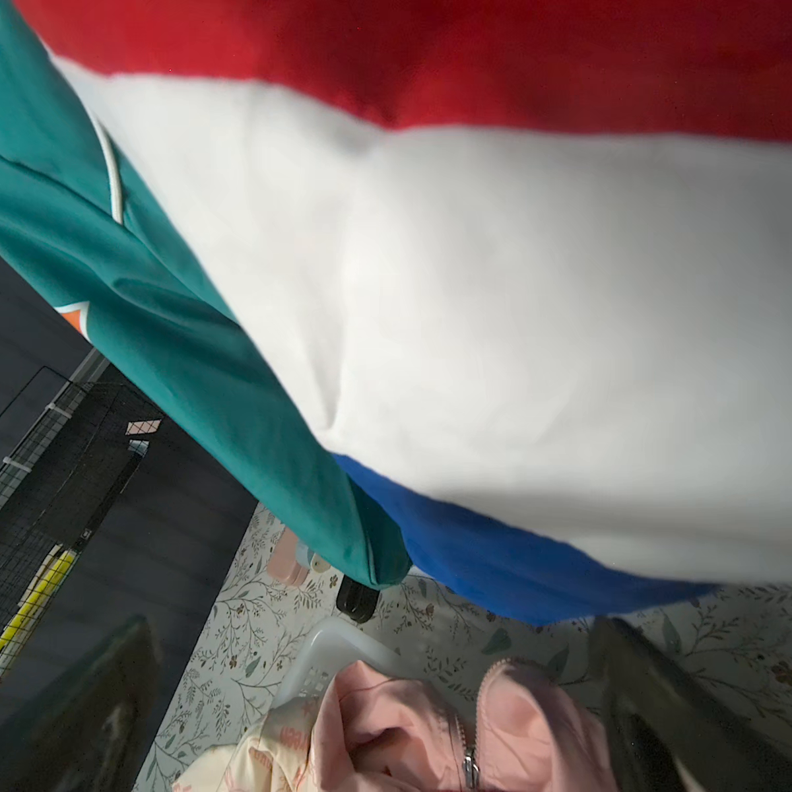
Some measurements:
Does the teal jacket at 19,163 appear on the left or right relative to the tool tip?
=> left
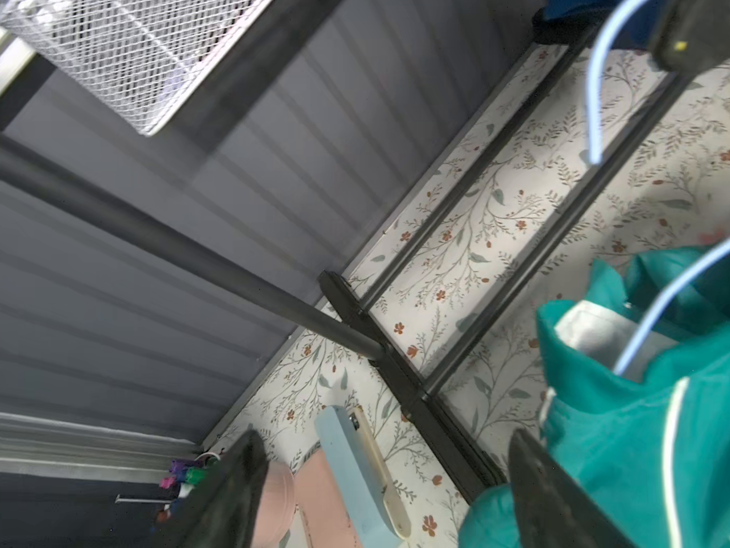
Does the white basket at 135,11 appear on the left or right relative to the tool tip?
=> left
